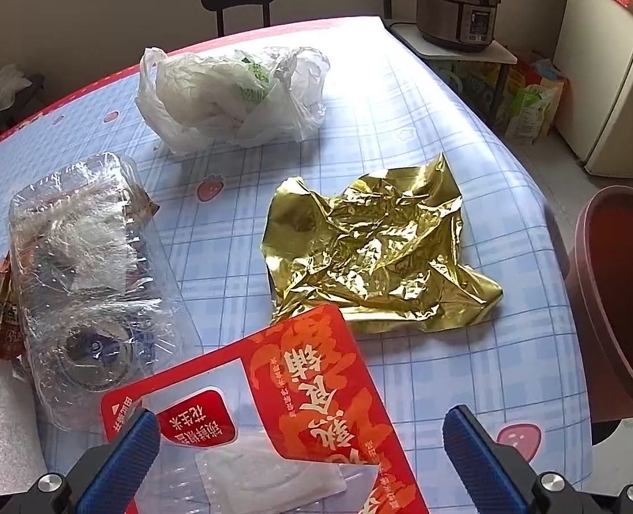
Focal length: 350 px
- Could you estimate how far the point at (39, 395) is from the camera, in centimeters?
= 14.8
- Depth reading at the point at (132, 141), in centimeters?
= 36.4
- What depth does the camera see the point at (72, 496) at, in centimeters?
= 5.3
